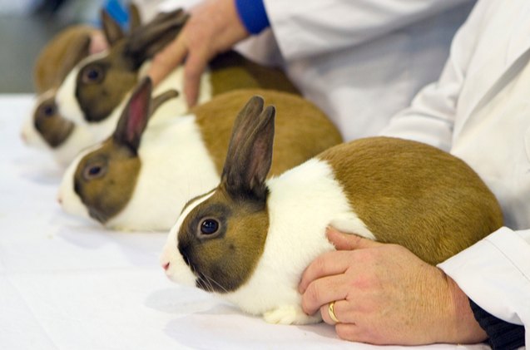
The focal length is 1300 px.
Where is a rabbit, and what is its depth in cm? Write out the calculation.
Location: (313, 199)
Endpoints: (163, 248), (482, 184)
Apparent size = √((482 − 163)² + (248 − 184)²) = 325 px
Actual size ≈ 28.0 cm
Distance = focal length × actual size ÷ apparent size = 1300 × 28.0 ÷ 325 = 112.0 cm
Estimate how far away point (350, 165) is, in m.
1.140
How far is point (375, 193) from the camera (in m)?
1.117
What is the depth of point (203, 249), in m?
1.114
